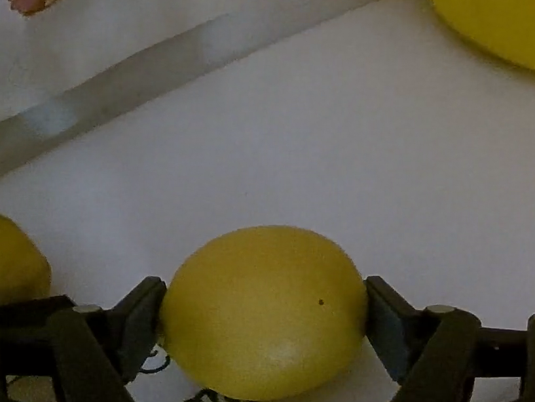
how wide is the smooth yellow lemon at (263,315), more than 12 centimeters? No.
